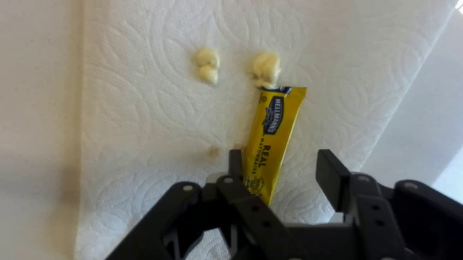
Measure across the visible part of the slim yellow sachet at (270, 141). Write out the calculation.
Actual size: about 2.4 cm
Endpoints: (249, 134), (286, 146)
Size in pixels = sqrt((286 - 249)^2 + (146 - 134)^2) = 39 px
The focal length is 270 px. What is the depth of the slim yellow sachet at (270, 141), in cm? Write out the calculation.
Distance = focal length * actual size / size in pixels = 270 * 2.4 / 39 = 16.6 cm
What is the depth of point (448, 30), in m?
0.165
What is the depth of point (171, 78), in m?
0.134
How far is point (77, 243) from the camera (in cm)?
17.4
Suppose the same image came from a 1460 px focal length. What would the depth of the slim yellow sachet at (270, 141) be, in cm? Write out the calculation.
Distance = focal length * actual size / size in pixels = 1460 * 2.4 / 39 = 89.8 cm
